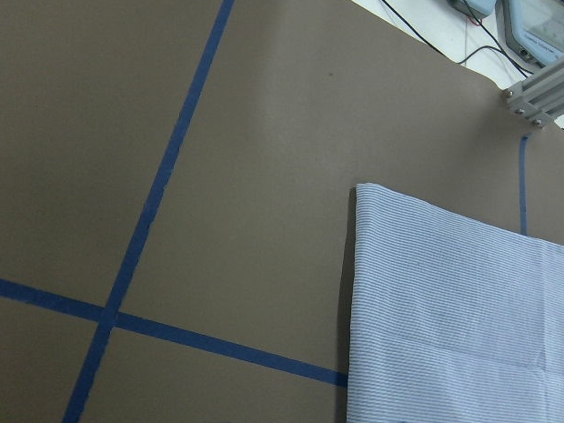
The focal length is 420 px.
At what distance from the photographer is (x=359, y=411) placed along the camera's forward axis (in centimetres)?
32.7

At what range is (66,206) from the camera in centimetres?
28.7

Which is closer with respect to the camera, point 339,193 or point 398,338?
point 398,338

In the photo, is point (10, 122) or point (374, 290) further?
point (374, 290)

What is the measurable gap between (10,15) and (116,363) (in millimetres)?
263

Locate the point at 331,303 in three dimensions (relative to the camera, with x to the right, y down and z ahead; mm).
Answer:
(41, 76, 351)

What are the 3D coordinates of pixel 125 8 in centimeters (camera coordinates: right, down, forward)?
(-13.1, -17.0, 35.5)

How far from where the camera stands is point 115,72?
333 mm

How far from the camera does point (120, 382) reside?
26.7cm

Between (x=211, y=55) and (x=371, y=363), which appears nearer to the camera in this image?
(x=371, y=363)

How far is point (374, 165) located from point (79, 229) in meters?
0.271

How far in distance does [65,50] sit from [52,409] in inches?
9.93

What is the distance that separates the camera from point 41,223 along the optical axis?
0.908ft

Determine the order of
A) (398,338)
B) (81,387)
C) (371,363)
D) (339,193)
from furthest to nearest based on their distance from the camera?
1. (339,193)
2. (398,338)
3. (371,363)
4. (81,387)

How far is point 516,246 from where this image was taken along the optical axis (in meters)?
0.470

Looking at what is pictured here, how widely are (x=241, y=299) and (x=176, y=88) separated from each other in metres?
0.181

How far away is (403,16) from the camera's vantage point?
696 millimetres

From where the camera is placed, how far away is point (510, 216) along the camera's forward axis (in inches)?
19.10

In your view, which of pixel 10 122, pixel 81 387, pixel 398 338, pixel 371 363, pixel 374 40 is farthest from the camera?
pixel 374 40

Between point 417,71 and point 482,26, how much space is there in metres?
0.395

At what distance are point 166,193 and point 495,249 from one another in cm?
34.6

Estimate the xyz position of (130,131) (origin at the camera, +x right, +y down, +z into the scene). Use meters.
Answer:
(-0.116, -0.061, 0.323)

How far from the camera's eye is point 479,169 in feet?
1.599
